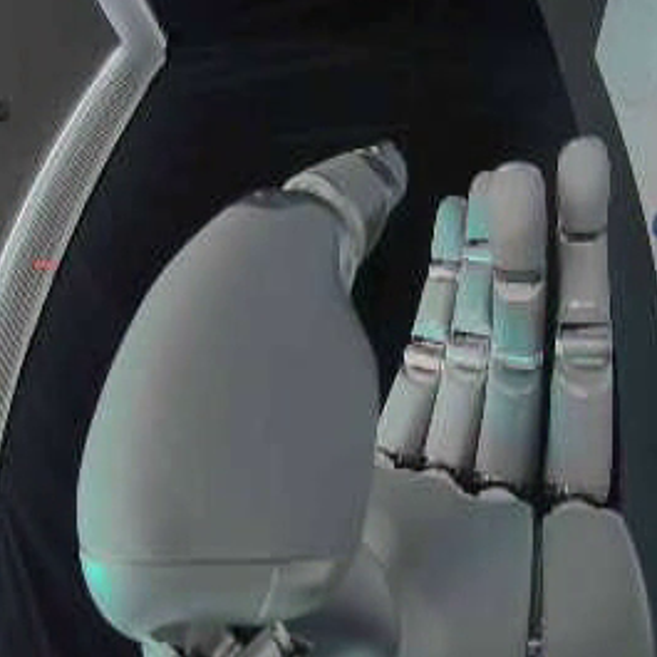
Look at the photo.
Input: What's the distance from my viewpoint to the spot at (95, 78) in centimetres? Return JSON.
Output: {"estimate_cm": 111.5}
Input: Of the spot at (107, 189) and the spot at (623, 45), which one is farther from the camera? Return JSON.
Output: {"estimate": "spot at (107, 189)"}
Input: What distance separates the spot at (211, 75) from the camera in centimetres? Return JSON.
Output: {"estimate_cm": 117.3}
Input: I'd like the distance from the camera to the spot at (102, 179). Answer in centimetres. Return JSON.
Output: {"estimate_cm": 121.7}
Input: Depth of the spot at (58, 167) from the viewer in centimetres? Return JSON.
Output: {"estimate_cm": 107.0}
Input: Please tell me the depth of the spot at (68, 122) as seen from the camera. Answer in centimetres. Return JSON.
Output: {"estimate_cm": 106.8}
